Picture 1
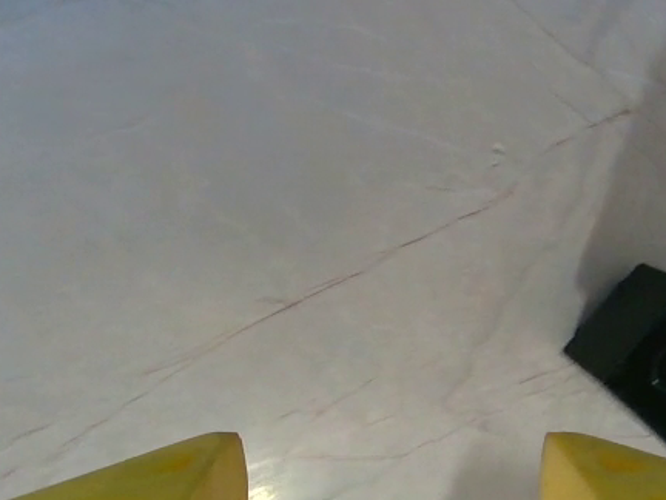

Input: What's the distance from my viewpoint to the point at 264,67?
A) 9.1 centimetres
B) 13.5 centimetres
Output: B) 13.5 centimetres
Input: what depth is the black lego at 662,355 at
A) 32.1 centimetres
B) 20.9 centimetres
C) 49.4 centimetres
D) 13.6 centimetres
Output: D) 13.6 centimetres
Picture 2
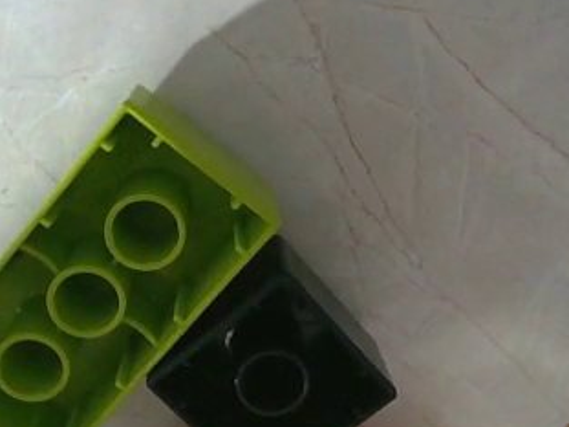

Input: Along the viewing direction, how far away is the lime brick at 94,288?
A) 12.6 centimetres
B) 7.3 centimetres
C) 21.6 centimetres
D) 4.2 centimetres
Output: A) 12.6 centimetres
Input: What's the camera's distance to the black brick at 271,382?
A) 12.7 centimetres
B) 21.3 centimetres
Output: A) 12.7 centimetres
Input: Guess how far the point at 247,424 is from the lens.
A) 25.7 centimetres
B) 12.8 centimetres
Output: B) 12.8 centimetres
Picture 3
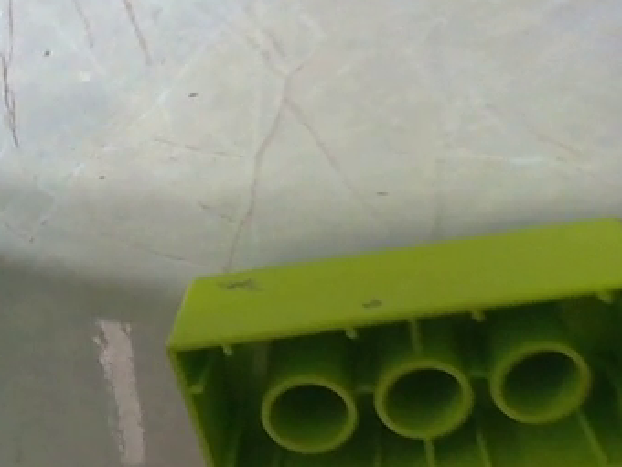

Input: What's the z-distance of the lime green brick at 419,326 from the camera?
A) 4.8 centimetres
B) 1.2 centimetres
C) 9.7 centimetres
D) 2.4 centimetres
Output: C) 9.7 centimetres
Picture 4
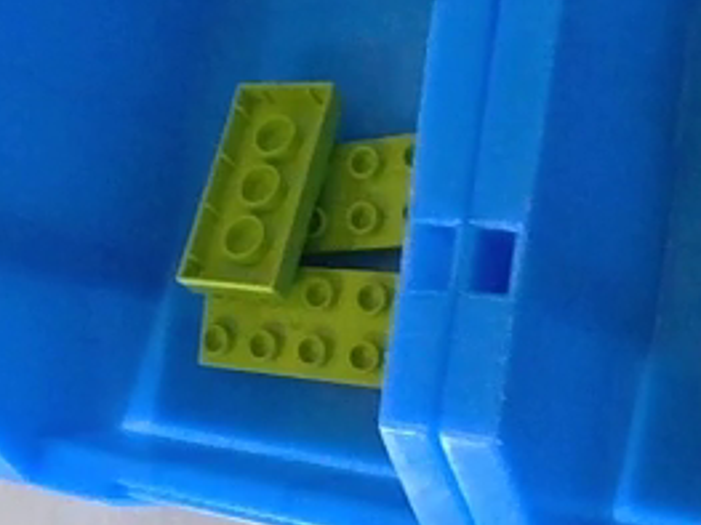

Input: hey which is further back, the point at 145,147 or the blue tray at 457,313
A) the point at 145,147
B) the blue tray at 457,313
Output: A) the point at 145,147
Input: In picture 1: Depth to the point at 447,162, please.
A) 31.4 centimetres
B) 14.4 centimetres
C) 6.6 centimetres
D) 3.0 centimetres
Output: B) 14.4 centimetres
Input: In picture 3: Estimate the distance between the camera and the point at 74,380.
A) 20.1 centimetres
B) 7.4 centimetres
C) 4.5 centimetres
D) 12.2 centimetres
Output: D) 12.2 centimetres
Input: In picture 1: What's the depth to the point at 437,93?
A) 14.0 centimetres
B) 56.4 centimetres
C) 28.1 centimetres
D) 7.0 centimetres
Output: A) 14.0 centimetres
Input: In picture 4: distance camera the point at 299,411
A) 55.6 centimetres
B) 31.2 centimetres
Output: B) 31.2 centimetres
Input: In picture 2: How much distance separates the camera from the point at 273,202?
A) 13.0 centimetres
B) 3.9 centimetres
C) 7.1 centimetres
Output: A) 13.0 centimetres
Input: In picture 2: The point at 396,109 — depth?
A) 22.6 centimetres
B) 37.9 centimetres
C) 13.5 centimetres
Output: C) 13.5 centimetres
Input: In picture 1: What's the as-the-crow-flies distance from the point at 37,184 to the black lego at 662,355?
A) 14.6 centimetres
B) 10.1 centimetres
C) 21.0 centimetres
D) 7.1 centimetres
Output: A) 14.6 centimetres
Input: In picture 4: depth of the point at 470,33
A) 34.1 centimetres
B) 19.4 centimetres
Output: B) 19.4 centimetres
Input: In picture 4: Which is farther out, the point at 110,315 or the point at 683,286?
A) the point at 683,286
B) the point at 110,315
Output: B) the point at 110,315
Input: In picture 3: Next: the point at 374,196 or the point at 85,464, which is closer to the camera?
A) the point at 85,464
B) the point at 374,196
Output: B) the point at 374,196
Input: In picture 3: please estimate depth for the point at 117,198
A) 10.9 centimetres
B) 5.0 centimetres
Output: A) 10.9 centimetres
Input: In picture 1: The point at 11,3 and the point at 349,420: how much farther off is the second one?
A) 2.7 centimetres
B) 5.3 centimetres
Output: A) 2.7 centimetres
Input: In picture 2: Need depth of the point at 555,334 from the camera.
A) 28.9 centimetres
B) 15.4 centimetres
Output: B) 15.4 centimetres
